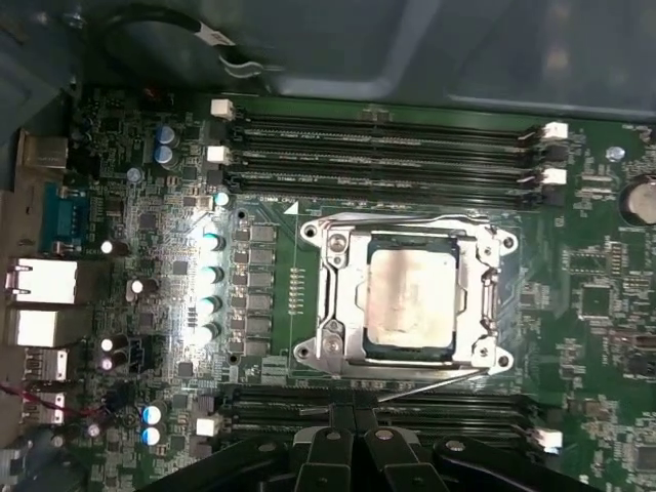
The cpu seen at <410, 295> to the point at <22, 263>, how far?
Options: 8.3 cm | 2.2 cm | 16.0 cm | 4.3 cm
16.0 cm
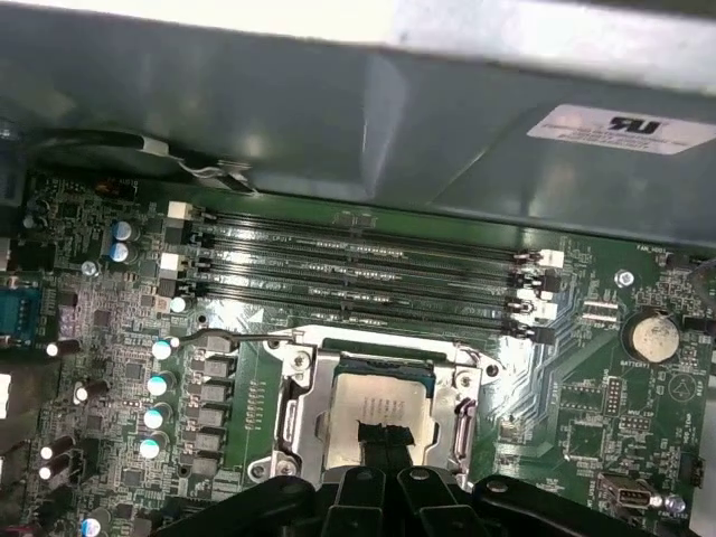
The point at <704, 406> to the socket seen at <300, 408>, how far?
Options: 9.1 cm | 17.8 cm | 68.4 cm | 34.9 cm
17.8 cm
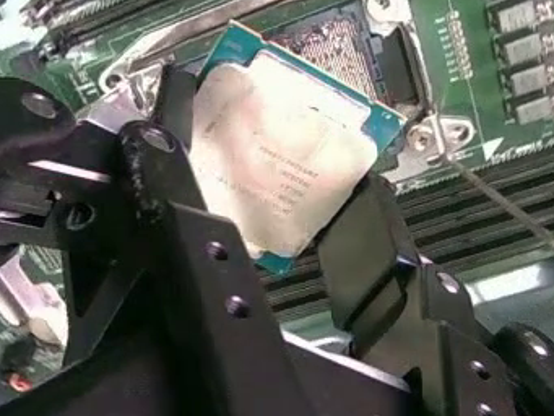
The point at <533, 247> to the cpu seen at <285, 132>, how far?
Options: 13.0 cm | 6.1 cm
13.0 cm
